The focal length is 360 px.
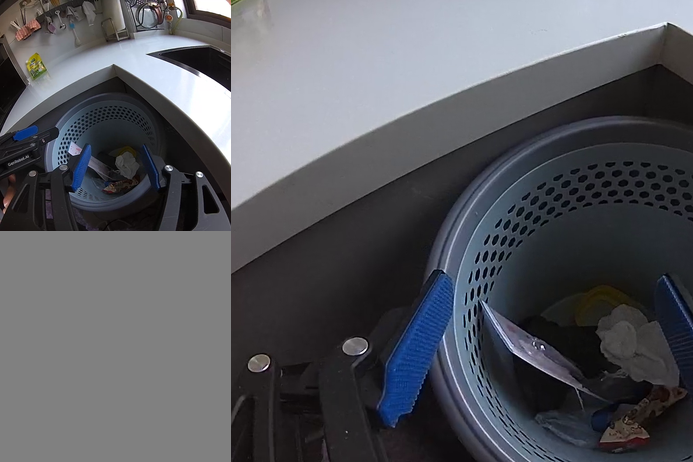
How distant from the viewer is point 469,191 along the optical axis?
217 millimetres

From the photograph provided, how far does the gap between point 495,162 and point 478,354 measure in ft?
0.42

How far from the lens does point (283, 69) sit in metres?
0.22

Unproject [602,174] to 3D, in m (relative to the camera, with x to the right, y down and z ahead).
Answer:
(0.111, -0.044, 0.263)

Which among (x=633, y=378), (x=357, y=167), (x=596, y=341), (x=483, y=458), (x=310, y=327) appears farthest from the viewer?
(x=596, y=341)

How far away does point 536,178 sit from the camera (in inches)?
9.68

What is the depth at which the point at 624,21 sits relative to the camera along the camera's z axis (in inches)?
7.65

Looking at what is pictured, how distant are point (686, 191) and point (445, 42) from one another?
0.22 m

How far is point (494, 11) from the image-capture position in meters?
0.22

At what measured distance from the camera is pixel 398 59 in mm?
195

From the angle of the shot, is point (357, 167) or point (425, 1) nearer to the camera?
point (357, 167)

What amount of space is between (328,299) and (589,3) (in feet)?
0.94

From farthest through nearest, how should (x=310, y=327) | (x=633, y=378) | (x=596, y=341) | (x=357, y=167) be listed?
1. (x=596, y=341)
2. (x=633, y=378)
3. (x=310, y=327)
4. (x=357, y=167)

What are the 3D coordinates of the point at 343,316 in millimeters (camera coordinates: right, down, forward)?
(-92, 65, 256)

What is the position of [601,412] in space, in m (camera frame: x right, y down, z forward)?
(0.120, 0.179, 0.293)

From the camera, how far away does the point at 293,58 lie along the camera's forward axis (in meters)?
0.23

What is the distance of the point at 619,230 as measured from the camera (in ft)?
1.04

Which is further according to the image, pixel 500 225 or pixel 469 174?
pixel 500 225

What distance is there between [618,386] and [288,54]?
0.41 metres

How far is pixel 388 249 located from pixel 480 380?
10.1 centimetres

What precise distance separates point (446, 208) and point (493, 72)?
9.8 cm

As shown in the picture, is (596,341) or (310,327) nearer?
(310,327)

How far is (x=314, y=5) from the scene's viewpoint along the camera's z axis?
29.5cm
